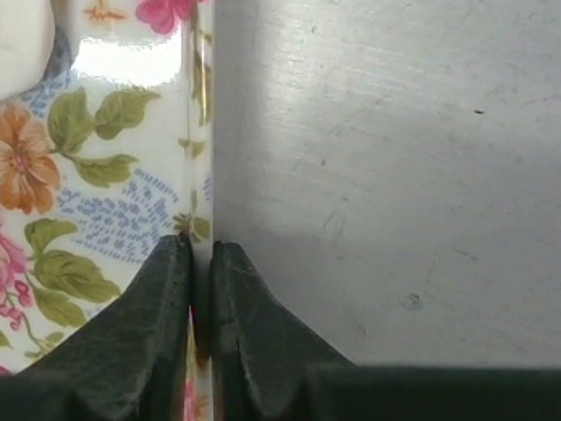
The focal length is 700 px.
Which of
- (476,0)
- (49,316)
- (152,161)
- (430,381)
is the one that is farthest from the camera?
(49,316)

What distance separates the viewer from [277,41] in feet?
0.426

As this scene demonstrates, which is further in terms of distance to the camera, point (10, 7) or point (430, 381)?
point (10, 7)

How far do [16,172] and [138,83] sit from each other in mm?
40

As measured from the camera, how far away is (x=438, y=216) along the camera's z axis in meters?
0.135

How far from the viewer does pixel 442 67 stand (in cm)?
12.4

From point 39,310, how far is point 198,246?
0.052 meters

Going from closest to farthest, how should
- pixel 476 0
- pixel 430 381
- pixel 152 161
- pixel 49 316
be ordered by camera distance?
pixel 430 381 → pixel 476 0 → pixel 152 161 → pixel 49 316

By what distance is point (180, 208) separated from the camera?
0.148m

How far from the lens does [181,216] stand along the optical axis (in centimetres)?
14.8

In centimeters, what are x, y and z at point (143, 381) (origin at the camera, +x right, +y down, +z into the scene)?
(-1.5, 1.8, 7.5)

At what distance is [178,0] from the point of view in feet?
0.428

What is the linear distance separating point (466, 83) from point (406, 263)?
0.037m

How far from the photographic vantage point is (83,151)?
14.9 cm

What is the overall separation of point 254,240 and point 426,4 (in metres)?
0.058

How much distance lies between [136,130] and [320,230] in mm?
43

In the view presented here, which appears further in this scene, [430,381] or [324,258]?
[324,258]

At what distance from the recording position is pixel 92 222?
0.510 ft

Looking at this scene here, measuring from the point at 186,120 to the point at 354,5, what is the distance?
0.131 feet

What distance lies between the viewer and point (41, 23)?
0.449 ft

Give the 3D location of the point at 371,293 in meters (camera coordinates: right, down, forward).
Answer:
(0.018, 0.017, 0.146)

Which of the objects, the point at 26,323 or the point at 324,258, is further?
the point at 26,323

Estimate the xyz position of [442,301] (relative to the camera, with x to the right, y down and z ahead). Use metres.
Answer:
(0.031, 0.018, 0.142)
